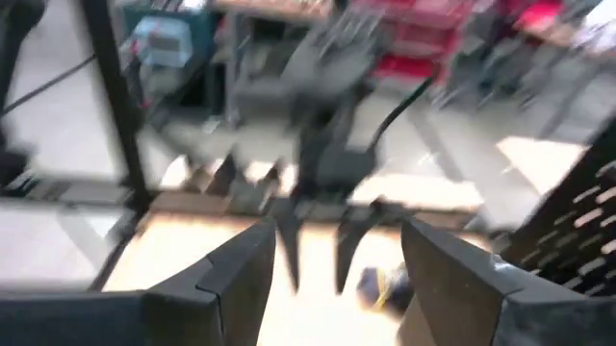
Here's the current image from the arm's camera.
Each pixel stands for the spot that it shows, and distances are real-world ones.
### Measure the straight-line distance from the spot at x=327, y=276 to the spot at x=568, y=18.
About 3.97 meters.

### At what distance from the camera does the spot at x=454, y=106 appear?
It's roughly 3.70 meters from the lens.

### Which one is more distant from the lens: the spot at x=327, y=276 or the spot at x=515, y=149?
the spot at x=515, y=149

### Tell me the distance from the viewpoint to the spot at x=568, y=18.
Estimated at 3.07 meters.

